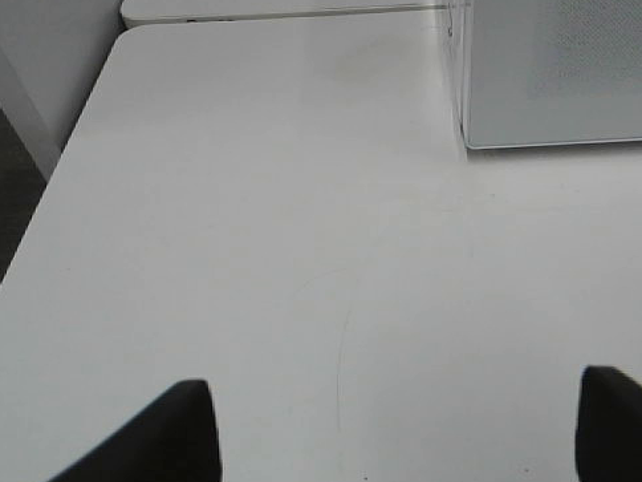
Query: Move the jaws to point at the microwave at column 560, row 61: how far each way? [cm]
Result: 11.9 cm to the right, then 4.6 cm up.
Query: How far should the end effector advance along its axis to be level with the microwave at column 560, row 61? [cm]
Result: 37.6 cm.
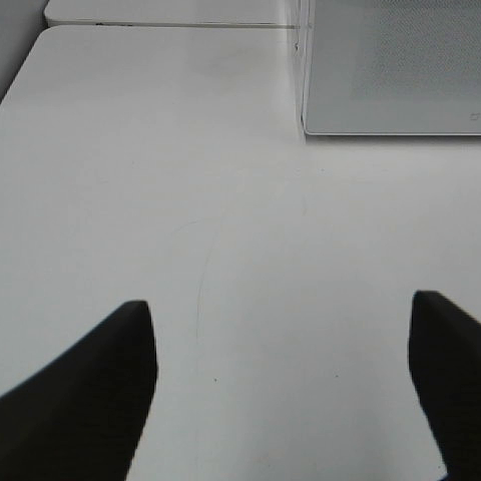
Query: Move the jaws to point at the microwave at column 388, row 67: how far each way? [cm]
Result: 10.3 cm to the right, then 4.0 cm up.
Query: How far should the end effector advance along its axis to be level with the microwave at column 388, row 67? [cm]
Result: 37.6 cm.
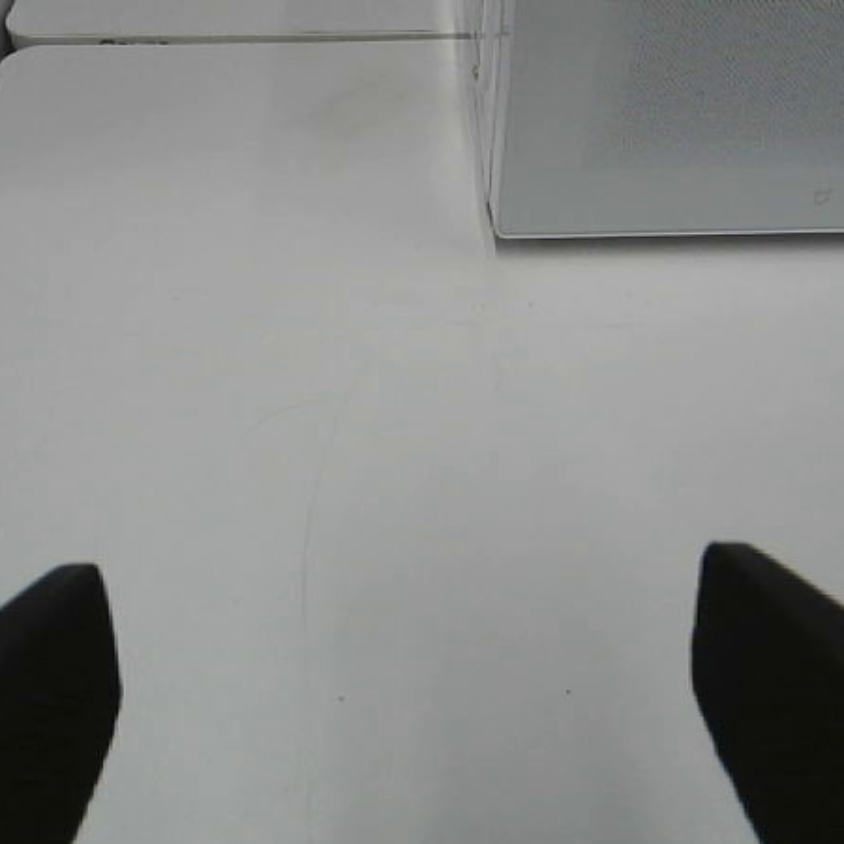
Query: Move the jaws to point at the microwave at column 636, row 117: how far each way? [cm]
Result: 12.2 cm to the right, then 4.4 cm up.
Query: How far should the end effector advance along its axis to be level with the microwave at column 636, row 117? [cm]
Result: 38.5 cm.
